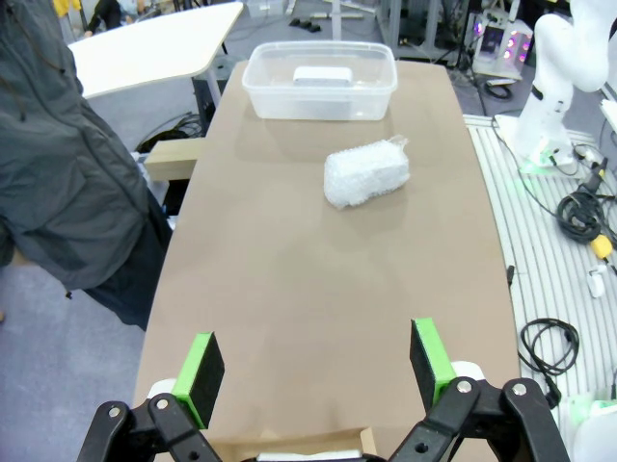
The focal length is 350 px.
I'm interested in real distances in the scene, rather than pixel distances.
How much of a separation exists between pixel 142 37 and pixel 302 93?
0.949 metres

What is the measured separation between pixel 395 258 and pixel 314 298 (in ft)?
0.496

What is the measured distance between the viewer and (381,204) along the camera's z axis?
2.058ft

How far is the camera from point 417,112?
2.501ft

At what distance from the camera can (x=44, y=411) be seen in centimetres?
119.8

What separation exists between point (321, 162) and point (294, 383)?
42.1cm

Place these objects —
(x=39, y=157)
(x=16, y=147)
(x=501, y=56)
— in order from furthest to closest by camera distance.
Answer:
1. (x=501, y=56)
2. (x=39, y=157)
3. (x=16, y=147)

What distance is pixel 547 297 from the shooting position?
64.6 cm

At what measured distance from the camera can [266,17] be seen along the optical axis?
3031mm

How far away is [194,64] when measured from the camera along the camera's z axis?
36.93 inches

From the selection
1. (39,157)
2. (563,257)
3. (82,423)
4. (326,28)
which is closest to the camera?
(39,157)

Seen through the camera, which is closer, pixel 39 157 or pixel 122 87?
pixel 39 157

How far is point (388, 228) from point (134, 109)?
250.3 cm

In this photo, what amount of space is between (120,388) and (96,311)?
0.416 m

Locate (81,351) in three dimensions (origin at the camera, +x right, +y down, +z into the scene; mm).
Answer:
(-1104, 554, 1369)

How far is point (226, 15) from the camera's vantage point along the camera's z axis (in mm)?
1145

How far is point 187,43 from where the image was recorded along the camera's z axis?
3.376 feet

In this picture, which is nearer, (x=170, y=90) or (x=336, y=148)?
(x=336, y=148)

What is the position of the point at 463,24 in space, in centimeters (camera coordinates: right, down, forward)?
(112.7, -157.3, 208.7)

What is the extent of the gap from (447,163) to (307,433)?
567 millimetres

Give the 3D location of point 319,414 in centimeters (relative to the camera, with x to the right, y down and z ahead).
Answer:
(1.2, 24.9, 44.7)

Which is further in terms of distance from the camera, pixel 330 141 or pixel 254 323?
pixel 330 141

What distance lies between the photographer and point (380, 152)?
587mm
